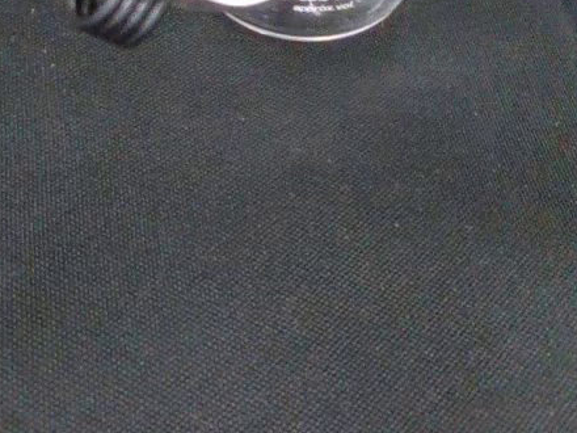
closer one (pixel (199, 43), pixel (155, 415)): pixel (155, 415)
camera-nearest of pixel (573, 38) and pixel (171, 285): pixel (171, 285)
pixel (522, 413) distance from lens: 0.127 m
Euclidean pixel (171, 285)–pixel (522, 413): 0.058 m
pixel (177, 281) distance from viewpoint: 0.130 m
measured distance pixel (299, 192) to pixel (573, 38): 0.070 m
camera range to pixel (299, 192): 0.141 m
